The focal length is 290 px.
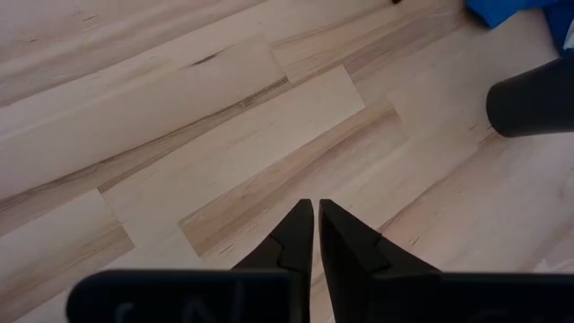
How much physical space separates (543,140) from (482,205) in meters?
0.11

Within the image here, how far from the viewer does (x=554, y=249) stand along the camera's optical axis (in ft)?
1.04

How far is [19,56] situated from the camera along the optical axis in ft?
0.59

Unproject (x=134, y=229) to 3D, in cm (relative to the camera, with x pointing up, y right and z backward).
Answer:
(-4.4, -10.4, -19.5)

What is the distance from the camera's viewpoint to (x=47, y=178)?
7.11 inches

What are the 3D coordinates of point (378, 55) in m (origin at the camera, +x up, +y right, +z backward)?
(0.097, 0.079, -0.256)

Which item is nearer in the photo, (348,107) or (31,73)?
(31,73)

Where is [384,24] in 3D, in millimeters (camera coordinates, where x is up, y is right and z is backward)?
(126, 86, -260)

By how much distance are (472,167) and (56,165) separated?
343 millimetres

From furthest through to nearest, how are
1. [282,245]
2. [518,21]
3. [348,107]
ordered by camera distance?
[518,21] > [348,107] > [282,245]

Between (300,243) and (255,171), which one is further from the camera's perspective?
(255,171)

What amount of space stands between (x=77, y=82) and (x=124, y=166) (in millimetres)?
61

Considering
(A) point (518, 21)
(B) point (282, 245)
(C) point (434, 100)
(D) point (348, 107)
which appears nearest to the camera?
(B) point (282, 245)

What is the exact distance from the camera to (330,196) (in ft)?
0.78

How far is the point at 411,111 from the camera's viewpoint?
0.26m

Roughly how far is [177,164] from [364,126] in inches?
6.06

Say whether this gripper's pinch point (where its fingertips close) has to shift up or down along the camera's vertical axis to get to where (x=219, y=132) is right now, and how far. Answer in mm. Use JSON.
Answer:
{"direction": "up", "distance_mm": 43}

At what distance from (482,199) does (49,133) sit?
1.195 feet

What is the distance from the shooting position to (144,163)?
197mm

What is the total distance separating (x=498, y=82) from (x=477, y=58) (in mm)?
34

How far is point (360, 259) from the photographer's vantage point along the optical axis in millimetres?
62

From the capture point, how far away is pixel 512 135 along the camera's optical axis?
0.29 m

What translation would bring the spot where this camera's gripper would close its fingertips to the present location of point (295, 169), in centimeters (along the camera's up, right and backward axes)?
(1.6, -0.5, -12.0)

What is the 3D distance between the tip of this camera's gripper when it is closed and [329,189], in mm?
130

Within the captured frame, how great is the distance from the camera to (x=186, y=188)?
20.5 centimetres

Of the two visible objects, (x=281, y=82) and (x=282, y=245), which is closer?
(x=282, y=245)

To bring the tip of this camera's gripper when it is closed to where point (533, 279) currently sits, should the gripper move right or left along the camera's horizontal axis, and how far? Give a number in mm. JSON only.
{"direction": "right", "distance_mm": 19}
